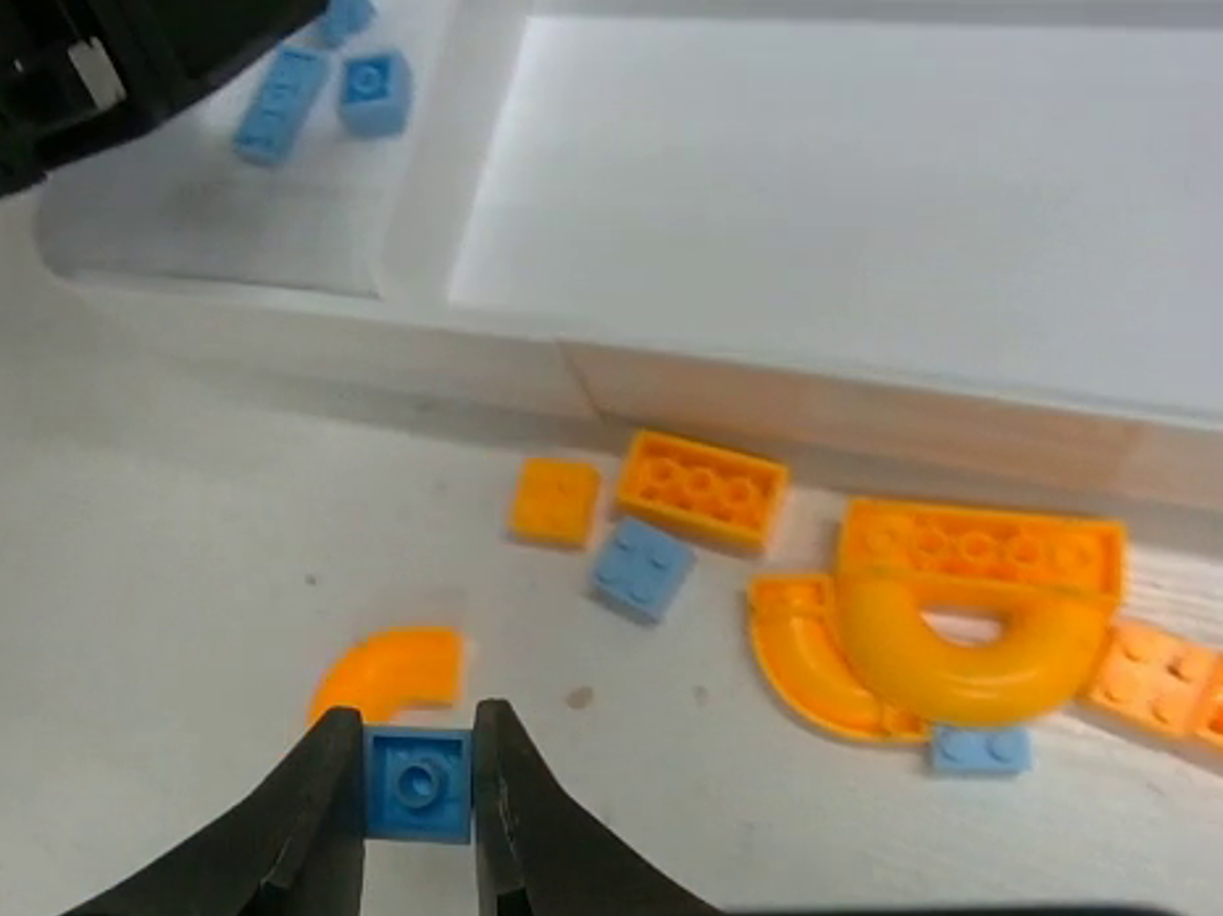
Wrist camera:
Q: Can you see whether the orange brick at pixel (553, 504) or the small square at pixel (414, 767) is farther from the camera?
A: The orange brick.
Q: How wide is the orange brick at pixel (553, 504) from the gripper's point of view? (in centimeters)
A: About 1.7 centimeters.
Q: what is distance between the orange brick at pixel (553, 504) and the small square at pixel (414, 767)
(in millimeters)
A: About 98 millimeters.
